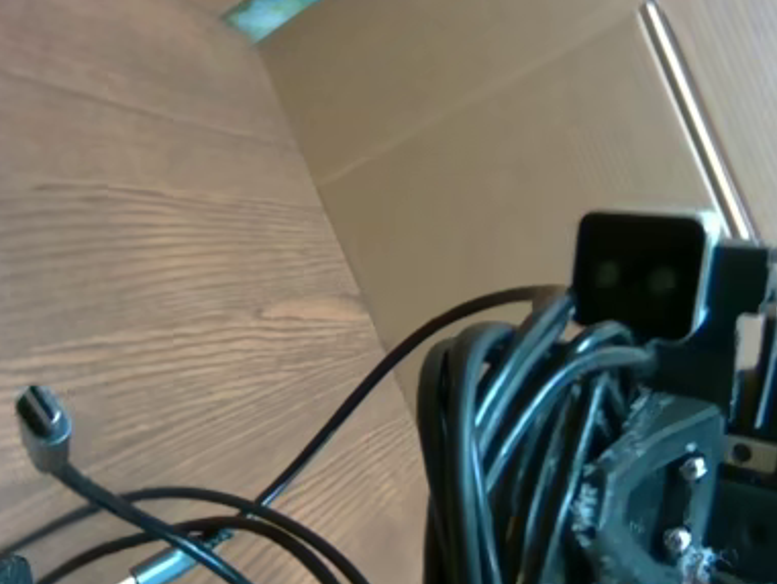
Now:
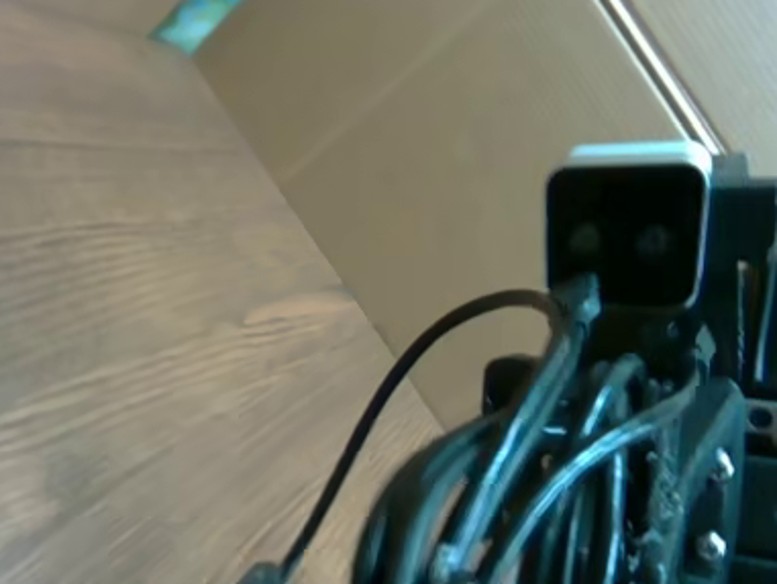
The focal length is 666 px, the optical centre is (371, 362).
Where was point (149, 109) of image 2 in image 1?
[209, 88]
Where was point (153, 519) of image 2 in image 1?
[143, 492]
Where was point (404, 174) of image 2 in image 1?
[442, 201]
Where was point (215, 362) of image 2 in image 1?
[228, 348]
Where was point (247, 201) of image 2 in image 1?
[285, 196]
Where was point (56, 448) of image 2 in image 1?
[63, 402]
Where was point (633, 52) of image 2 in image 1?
[687, 130]
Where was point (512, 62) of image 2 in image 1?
[569, 115]
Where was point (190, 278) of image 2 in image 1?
[219, 261]
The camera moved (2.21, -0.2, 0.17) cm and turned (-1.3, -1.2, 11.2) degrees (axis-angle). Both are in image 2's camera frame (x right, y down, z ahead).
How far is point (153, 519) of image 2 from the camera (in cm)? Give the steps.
In image 1: (143, 492)
Lens distortion: small
Without the rotation = (143, 492) rotated by (1.3, 1.2, -11.2) degrees = (187, 516)
Disparity in x = 187 − 153 = 34 px
Pixels from centre = 187 − 371 = -184 px
Depth = (focal length × move right − pixels from centre × move ahead) / disparity = (666 × 2.21 − (-184) × 0.17) / 34 = (1471.86 − (-31.28)) / 34 = 1503.14 / 34 = 44.2 cm
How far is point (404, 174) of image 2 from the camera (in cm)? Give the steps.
In image 1: (442, 201)
Lens distortion: small
Without the rotation = (442, 201) rotated by (1.3, 1.2, -11.2) degrees = (422, 172)
Disparity in x = 422 − 404 = 18 px
Pixels from centre = 422 − 371 = 51 px
Depth = (focal length × move right − pixels from centre × move ahead) / disparity = (666 × 2.21 − 51 × 0.17) / 18 = (1471.86 − 8.67) / 18 = 1463.19 / 18 = 81.3 cm
